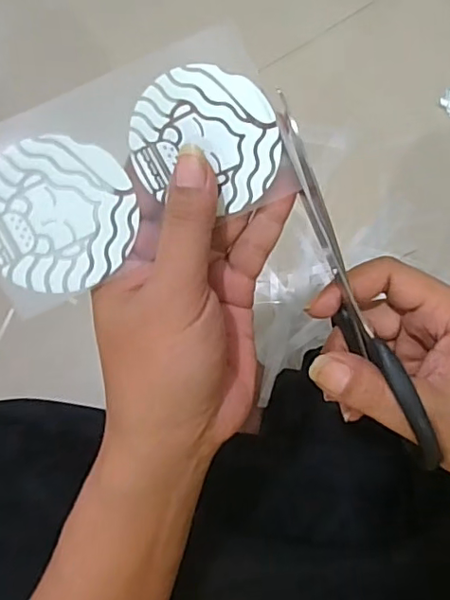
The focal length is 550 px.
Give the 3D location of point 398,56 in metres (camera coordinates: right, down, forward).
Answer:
(0.221, -0.312, 0.651)

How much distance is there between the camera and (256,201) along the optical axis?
0.255 meters

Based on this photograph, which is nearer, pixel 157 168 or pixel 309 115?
pixel 157 168

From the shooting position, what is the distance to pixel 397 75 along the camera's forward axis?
648mm

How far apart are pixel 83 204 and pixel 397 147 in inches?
19.64

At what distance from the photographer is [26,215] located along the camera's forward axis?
0.806 feet

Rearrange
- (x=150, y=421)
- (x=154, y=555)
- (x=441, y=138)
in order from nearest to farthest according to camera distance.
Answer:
(x=150, y=421) < (x=154, y=555) < (x=441, y=138)

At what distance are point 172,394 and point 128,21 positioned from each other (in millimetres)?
577

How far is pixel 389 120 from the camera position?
64.2 cm

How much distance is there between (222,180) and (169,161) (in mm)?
26

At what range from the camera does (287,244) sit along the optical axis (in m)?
0.617

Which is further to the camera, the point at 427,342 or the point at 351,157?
the point at 351,157

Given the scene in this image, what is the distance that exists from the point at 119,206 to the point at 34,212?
36mm

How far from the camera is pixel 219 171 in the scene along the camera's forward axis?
0.819 feet

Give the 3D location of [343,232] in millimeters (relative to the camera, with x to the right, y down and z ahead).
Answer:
(138, -80, 624)

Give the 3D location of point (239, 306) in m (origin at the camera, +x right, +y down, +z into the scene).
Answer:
(0.008, 0.002, 0.281)

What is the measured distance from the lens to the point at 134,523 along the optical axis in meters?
0.272

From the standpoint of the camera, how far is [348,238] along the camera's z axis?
62.1 centimetres

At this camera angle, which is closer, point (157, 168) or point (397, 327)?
point (157, 168)

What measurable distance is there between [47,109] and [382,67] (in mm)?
536

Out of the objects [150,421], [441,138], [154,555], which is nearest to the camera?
[150,421]

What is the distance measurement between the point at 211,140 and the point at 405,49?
53.4cm

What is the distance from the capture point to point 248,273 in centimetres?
27.5
